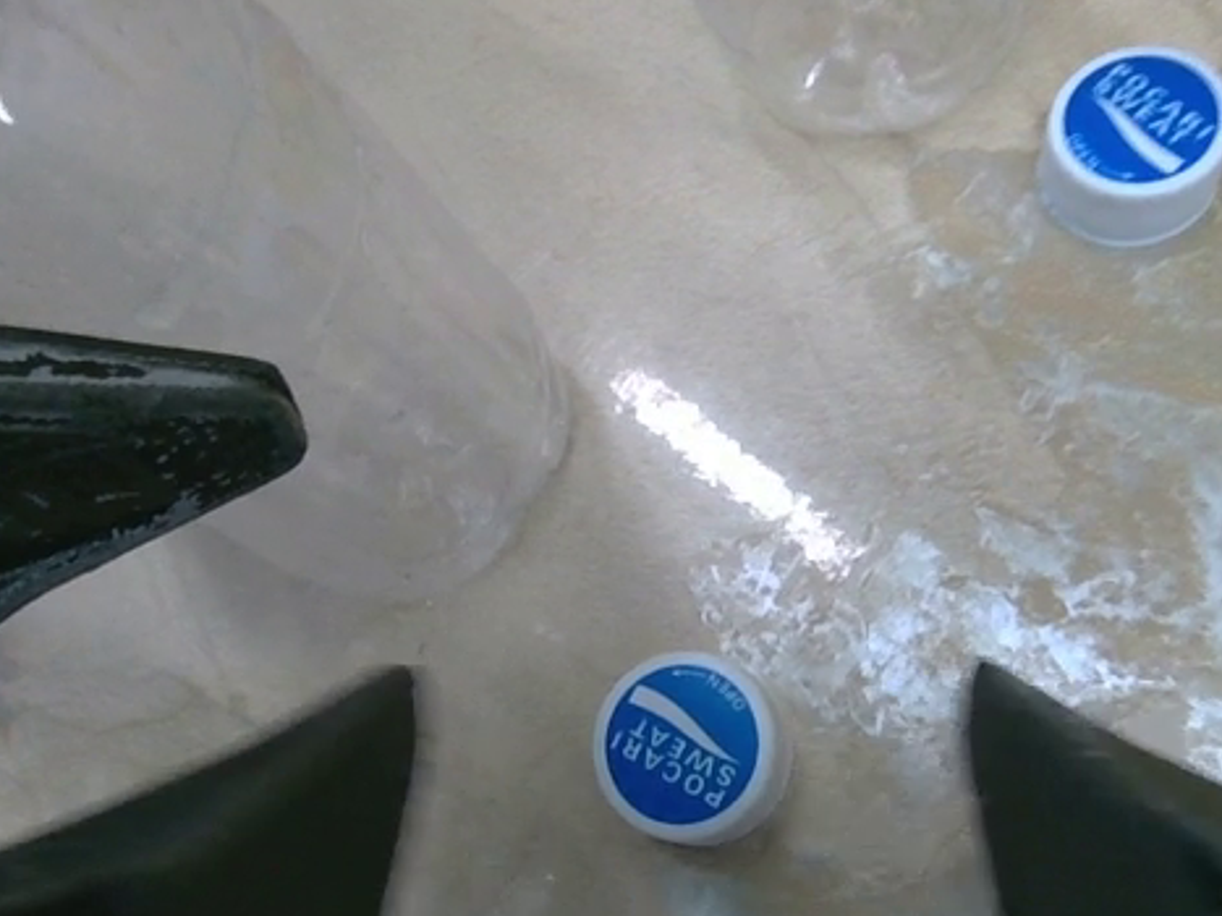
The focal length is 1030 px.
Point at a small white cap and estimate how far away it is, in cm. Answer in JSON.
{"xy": [1139, 132], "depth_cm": 16.7}
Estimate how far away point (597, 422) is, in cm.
19.2
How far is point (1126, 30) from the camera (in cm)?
18.8
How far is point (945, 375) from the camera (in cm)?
18.0
